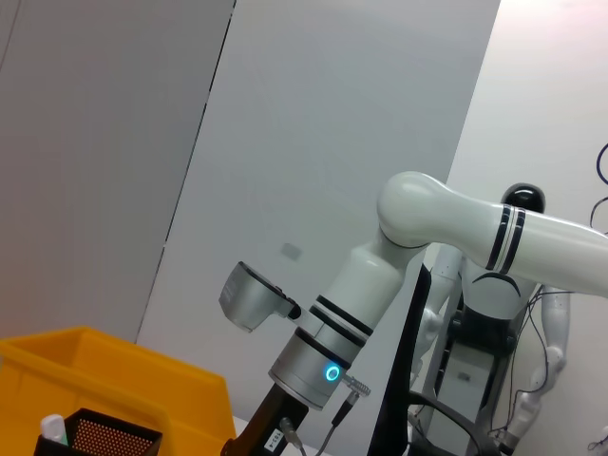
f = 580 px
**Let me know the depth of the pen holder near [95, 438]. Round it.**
Estimated at 47 cm.

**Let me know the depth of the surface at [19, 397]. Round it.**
Estimated at 53 cm.

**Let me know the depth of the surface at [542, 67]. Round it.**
Estimated at 241 cm.

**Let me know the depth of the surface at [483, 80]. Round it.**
Estimated at 245 cm.

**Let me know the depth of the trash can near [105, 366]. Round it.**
Estimated at 65 cm.

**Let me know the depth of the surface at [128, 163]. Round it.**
Estimated at 77 cm.

